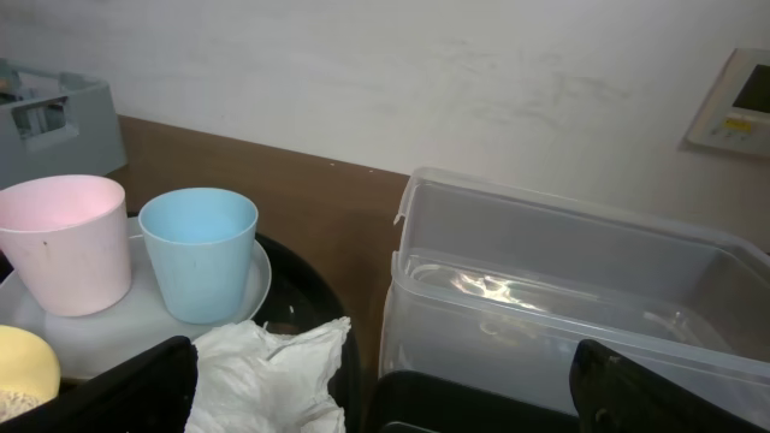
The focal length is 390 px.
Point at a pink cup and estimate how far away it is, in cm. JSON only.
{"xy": [66, 241], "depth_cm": 23.8}
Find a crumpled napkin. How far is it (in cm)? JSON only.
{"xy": [271, 373], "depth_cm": 22.0}
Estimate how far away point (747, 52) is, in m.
0.475
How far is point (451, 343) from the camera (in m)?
0.238
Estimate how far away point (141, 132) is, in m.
0.605
